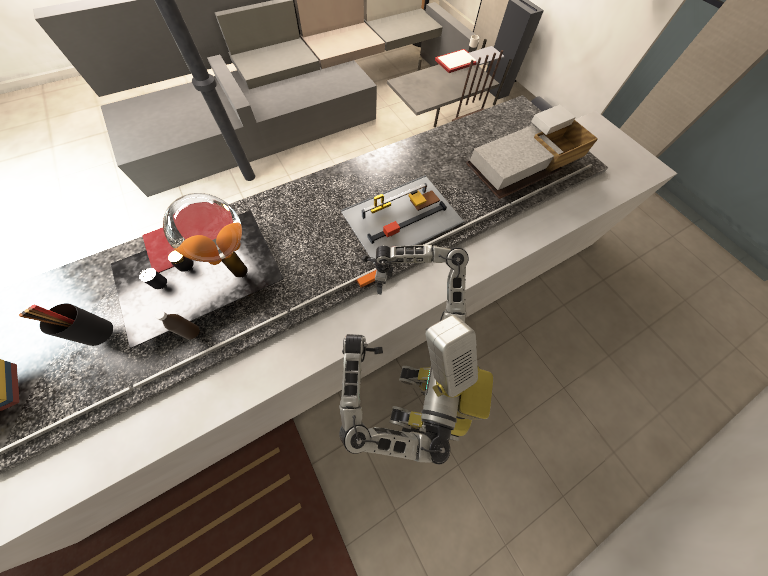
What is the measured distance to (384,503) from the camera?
74.72 inches

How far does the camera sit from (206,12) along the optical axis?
2.833 metres

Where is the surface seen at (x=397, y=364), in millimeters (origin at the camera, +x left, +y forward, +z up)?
(-104, 2279, -590)

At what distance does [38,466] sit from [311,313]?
121.1 centimetres

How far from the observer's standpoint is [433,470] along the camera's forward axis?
1.987 metres

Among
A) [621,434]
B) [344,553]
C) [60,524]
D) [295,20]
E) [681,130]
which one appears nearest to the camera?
[60,524]

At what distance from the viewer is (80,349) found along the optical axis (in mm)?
1347

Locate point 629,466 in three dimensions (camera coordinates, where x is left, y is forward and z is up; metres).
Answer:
(-1.696, 2.043, -1.233)

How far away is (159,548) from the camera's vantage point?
1.749m

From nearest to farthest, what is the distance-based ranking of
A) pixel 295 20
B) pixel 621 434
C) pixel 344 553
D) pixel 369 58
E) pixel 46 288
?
pixel 46 288, pixel 344 553, pixel 621 434, pixel 295 20, pixel 369 58

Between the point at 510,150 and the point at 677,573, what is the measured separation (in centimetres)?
233.5

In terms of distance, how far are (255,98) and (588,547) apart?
4.513 metres

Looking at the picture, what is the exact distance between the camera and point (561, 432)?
2118 mm

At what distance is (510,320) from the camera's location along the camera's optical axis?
2.471 meters

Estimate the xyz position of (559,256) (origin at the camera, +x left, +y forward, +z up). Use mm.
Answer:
(-1407, 2370, 252)

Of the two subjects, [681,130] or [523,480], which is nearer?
[523,480]

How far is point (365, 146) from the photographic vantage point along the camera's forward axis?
129.62 inches

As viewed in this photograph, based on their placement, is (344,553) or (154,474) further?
(344,553)

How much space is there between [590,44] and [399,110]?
1986 millimetres

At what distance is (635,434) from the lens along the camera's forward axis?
213.2cm

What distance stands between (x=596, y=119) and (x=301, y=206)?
2.319 metres

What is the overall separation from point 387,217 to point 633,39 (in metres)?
2.994

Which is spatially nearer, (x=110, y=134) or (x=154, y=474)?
(x=154, y=474)
